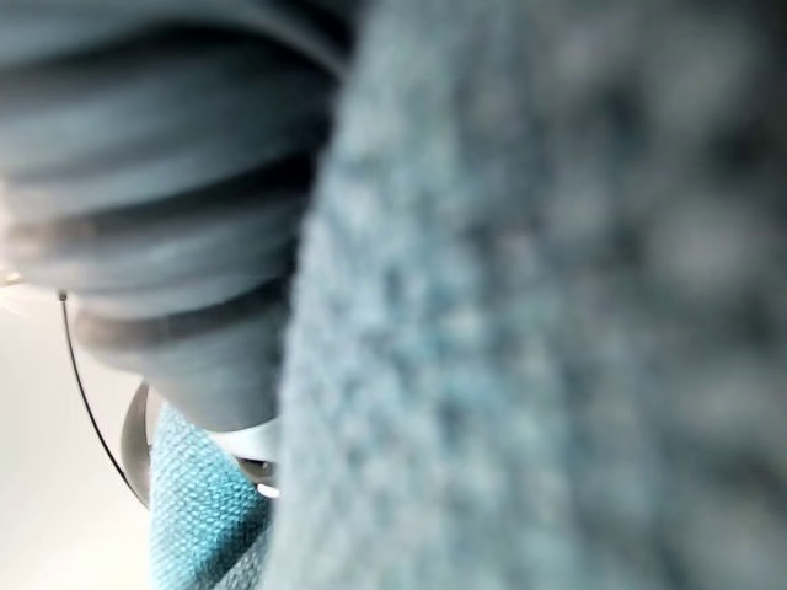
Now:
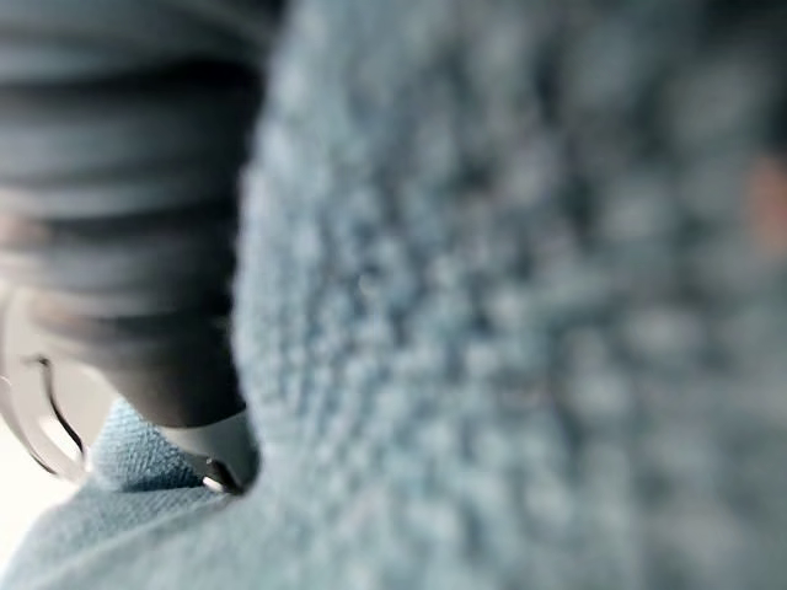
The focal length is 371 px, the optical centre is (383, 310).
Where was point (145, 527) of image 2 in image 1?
out of view
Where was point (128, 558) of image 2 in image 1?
out of view
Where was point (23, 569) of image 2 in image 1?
out of view
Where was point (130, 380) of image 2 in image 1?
on the gripper
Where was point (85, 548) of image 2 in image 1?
out of view
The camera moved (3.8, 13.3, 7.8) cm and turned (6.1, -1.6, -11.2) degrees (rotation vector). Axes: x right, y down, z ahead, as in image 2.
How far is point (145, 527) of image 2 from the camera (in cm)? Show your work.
Same point in image 1: out of view, so can't triangulate
Depth by eye ~ 8.1 cm
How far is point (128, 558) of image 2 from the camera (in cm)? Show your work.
Same point in image 1: out of view, so can't triangulate
Depth by eye ~ 7.5 cm
